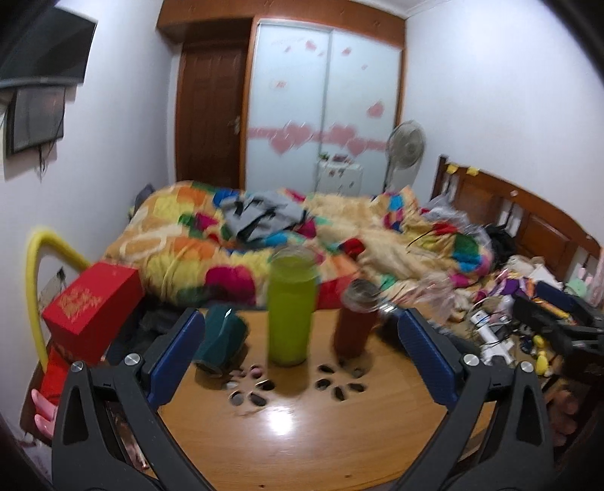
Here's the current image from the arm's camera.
<question>Check: the surface at column 344, row 153 nearer than 100 cm to camera? Answer yes or no.</question>
<answer>No</answer>
<question>Please report the distance between the lens and the surface at column 269, row 340.</question>
<answer>31.1 cm</answer>
<question>Looking at this photo, is the surface at column 318, row 59 farther from the camera than the surface at column 216, row 338? Answer yes or no.</question>
<answer>Yes</answer>
<question>Quick sanity check: the surface at column 251, row 263 more than 110 cm out from the camera? Answer yes or no.</question>
<answer>No</answer>
